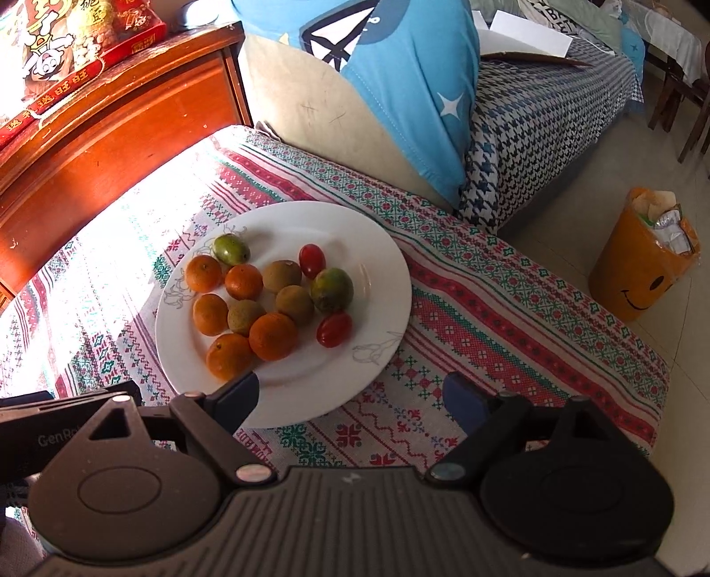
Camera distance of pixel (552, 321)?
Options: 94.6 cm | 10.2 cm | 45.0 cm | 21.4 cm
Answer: 21.4 cm
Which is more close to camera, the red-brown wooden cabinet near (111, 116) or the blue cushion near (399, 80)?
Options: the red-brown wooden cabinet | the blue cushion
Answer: the blue cushion
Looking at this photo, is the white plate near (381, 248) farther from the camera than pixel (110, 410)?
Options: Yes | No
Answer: Yes
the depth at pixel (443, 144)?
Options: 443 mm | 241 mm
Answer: 241 mm
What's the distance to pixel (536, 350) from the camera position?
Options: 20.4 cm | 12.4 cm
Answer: 20.4 cm
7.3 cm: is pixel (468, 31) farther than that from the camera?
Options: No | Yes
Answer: Yes
